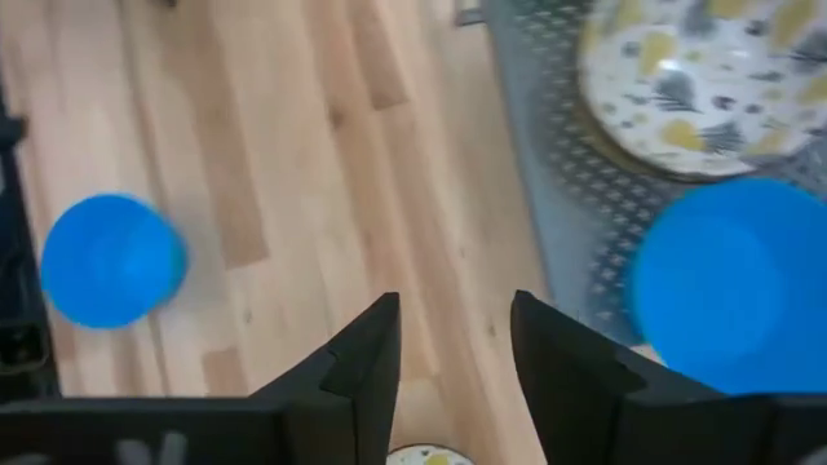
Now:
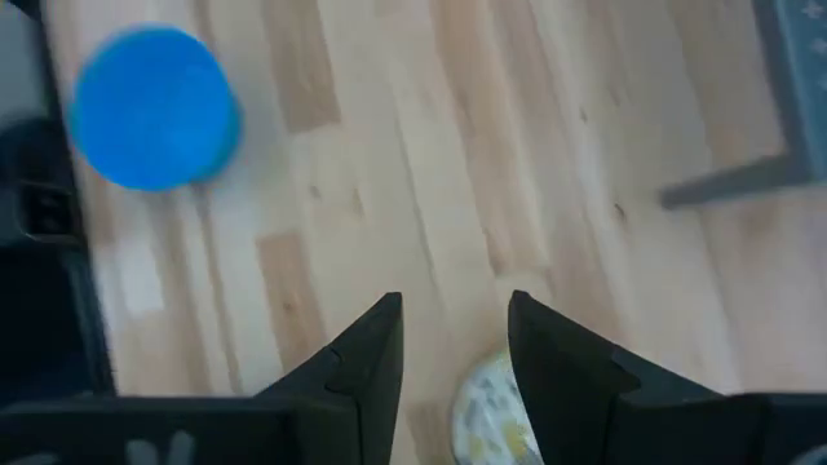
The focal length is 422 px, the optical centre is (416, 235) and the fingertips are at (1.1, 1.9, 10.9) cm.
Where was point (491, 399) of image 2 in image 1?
out of view
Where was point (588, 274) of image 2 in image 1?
[472, 391]
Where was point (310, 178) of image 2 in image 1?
[245, 306]
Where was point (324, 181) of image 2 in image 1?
[257, 308]
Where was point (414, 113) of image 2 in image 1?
[328, 250]
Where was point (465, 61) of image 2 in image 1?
[369, 208]
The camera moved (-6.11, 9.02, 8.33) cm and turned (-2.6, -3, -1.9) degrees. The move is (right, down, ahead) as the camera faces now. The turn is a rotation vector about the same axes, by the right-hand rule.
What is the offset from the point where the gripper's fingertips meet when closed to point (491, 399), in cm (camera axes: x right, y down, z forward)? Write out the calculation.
In image 1: out of view, so can't triangulate
Depth ~ 31.5 cm
Right of the camera = (x - centre x) * depth / focal length = (491 - 416) * 31.5 / 422 = 5.6 cm
Down from the camera = (y - centre y) * depth / focal length = (399 - 235) * 31.5 / 422 = 12.2 cm
Offset = (right, down, depth) - fingertips = (5.6, 12.2, 31.5) - (1.1, 1.9, 10.9) = (4.5, 10.3, 20.6) cm
If I closed now, would that point be between the fingertips? no
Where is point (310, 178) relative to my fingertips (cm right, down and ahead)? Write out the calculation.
In image 1: (245, 306)
Lens distortion: small
Without the rotation = (245, 306) rotated by (2.6, 3, 1.9) degrees = (269, 280)
Shift in y = 280 - 178 = 102 px
Pixels from centre = 280 - 235 = 45 px
Depth = (focal length * move down - pixels from centre * move ahead) / shift = (422 * 9.02 - 45 * 8.33) / 102 = (3806.44 - 374.85) / 102 = 3431.59 / 102 = 33.6 cm
Right of the camera = (x - centre x) * depth / focal length = (310 - 416) * 33.6 / 422 = -8.4 cm
Down from the camera = (y - centre y) * depth / focal length = (178 - 235) * 33.6 / 422 = -4.5 cm
Offset = (right, down, depth) - fingertips = (-8.4, -4.5, 33.6) - (1.1, 1.9, 10.9) = (-9.5, -6.4, 22.7) cm
If I closed now, would that point be between the fingertips? no
